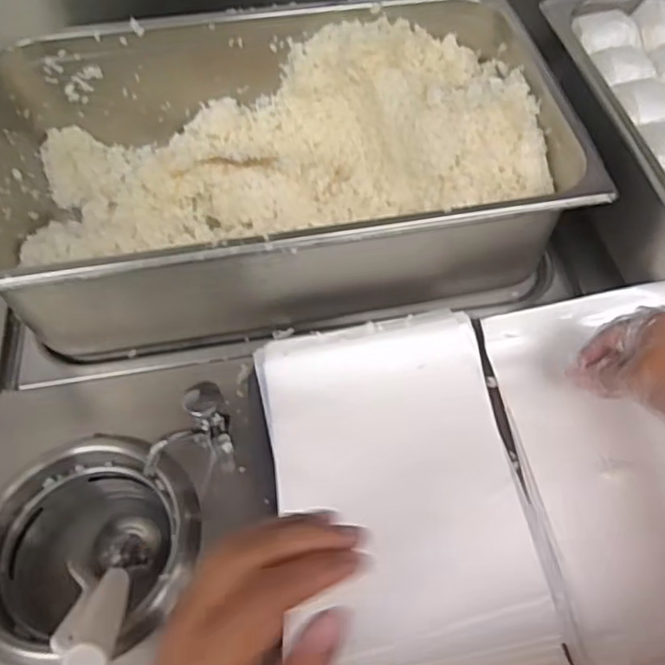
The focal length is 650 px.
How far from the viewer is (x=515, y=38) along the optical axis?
640 millimetres

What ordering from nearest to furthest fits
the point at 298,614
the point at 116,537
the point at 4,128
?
the point at 298,614 → the point at 116,537 → the point at 4,128

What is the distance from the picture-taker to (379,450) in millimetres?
519

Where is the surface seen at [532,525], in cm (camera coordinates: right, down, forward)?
(15.0, 14.4, 48.2)

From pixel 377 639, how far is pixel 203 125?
1.789 ft

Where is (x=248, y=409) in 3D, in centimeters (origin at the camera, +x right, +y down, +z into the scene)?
(-6.9, 6.4, 54.6)

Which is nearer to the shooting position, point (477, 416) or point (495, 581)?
point (495, 581)

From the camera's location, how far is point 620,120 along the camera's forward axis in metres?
0.53

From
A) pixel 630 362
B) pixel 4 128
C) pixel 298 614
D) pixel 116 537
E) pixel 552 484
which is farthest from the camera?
pixel 4 128

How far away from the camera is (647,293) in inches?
22.15

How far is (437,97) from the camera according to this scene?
1.985 ft

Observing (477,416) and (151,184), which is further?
(151,184)

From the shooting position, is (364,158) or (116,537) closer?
(116,537)

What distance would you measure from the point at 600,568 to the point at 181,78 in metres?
0.62

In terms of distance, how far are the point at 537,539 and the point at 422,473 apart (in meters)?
0.10

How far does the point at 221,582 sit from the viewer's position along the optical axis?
0.859ft

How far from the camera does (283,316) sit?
61.3cm

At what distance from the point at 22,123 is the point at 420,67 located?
0.41 metres

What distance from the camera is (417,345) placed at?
0.56 meters

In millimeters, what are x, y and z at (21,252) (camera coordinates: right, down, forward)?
(-280, -73, 602)

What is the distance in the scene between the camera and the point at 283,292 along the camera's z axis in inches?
22.98

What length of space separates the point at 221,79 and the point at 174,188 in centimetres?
14.2

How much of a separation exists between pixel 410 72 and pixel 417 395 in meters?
0.35
